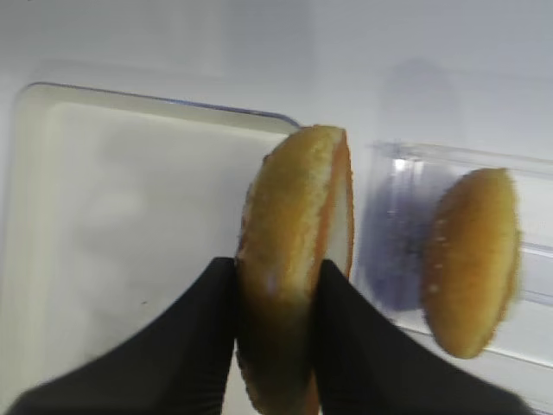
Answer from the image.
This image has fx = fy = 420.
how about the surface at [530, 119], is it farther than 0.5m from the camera No
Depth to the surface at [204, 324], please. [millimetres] ~82mm
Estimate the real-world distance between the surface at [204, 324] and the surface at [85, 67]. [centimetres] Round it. ~33cm
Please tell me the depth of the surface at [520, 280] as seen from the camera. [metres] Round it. ~0.25m
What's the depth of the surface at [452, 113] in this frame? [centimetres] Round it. ~26cm
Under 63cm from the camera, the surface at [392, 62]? Yes
